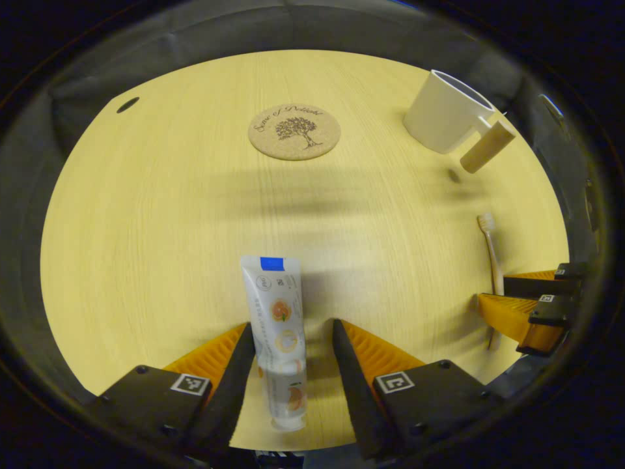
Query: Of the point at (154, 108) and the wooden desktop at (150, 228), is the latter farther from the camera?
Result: no
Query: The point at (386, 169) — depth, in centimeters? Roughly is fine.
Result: Maybe 18 centimeters.
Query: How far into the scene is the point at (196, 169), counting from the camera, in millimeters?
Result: I'd estimate 163 millimeters.
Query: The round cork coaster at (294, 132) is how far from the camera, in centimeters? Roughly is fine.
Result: It's about 18 centimeters away.
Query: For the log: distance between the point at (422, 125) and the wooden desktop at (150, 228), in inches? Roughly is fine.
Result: Best guess: 12 inches.
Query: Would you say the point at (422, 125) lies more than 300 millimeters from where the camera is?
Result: no
